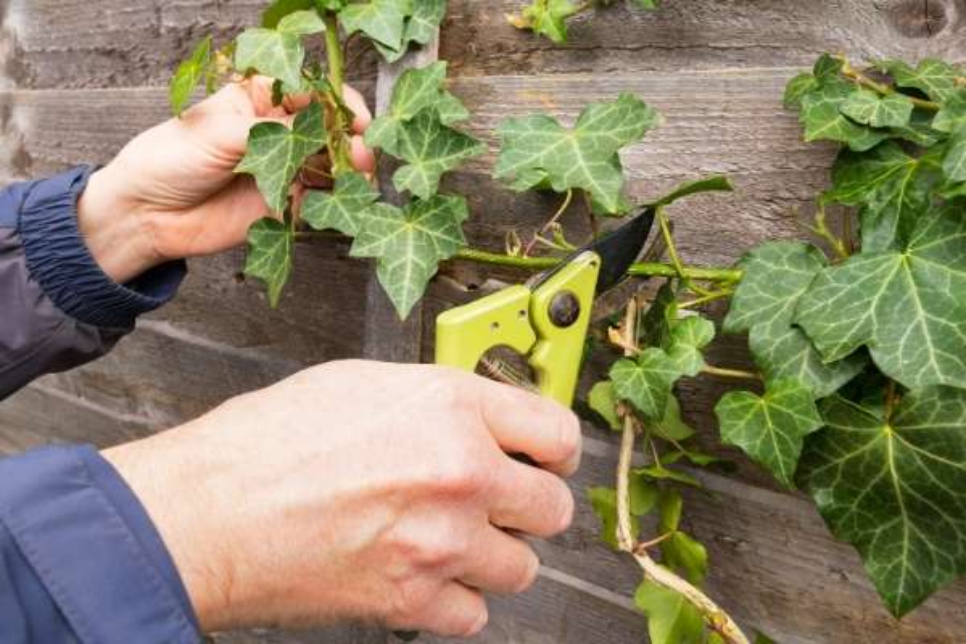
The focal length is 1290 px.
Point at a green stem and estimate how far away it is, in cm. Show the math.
Position in the image: (631, 271)
Edge pixels: (454, 258), (741, 274)
Size in the image = sqrt((741 - 454)^2 + (274 - 258)^2) = 287 px
Real size ≈ 12.2 cm
Distance = focal length * real size / size in the image = 1290 * 12.2 / 287 = 54.8 cm
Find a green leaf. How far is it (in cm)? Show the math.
Position in the image: (575, 150)
Edge pixels: (496, 166), (657, 121)
Size in the image = sqrt((657 - 496)^2 + (166 - 121)^2) = 167 px
Real size ≈ 7.0 cm
Distance = focal length * real size / size in the image = 1290 * 7.0 / 167 = 54.1 cm
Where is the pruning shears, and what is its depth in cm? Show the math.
Position in the image: (544, 313)
Edge pixels: (449, 366), (652, 226)
Size in the image = sqrt((652 - 449)^2 + (366 - 226)^2) = 247 px
Real size ≈ 9.9 cm
Distance = focal length * real size / size in the image = 1290 * 9.9 / 247 = 51.7 cm
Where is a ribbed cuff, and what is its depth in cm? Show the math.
Position in the image: (78, 261)
Edge pixels: (24, 198), (137, 316)
Size in the image = sqrt((137 - 24)^2 + (316 - 198)^2) = 163 px
Real size ≈ 8.7 cm
Distance = focal length * real size / size in the image = 1290 * 8.7 / 163 = 68.9 cm
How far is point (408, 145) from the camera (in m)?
0.576
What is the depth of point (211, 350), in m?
0.795
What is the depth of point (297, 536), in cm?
47.0
